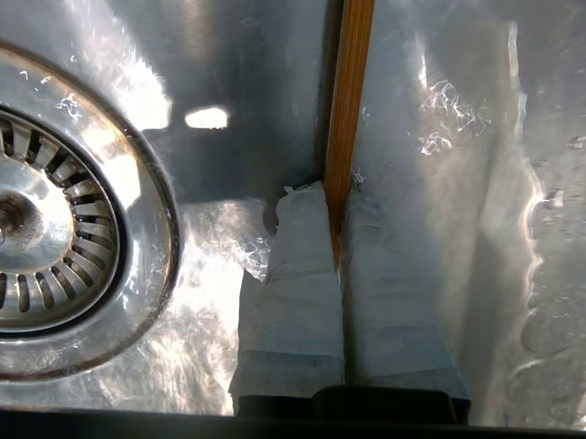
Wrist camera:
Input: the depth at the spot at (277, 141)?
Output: 12.7 cm.
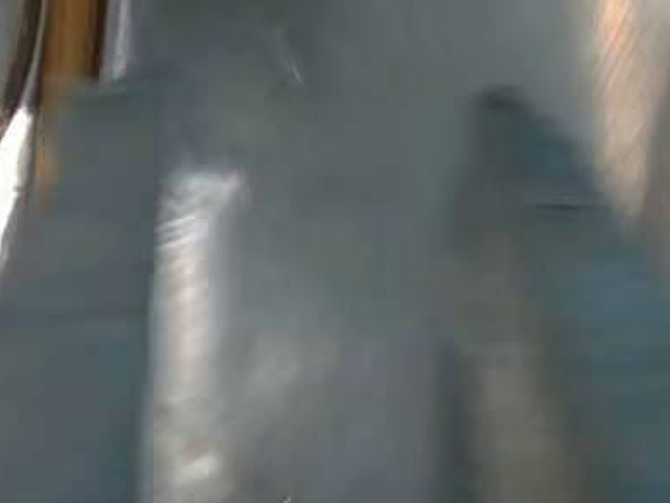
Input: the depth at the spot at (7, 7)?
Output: 17.0 cm.
